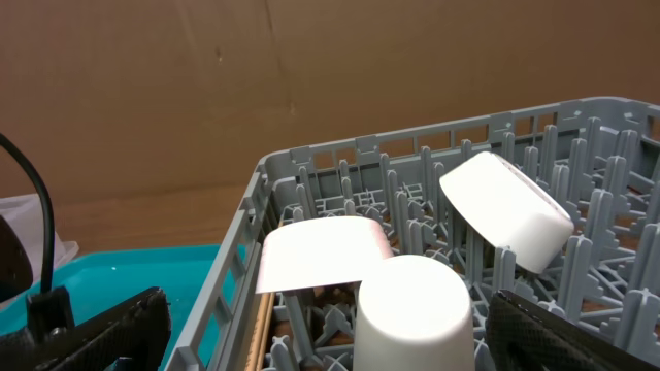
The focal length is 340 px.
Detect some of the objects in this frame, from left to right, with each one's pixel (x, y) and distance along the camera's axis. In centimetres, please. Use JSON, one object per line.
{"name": "turquoise plastic tray", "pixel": [95, 283], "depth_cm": 43.4}
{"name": "gray plastic dish rack", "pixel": [598, 158], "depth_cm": 44.1}

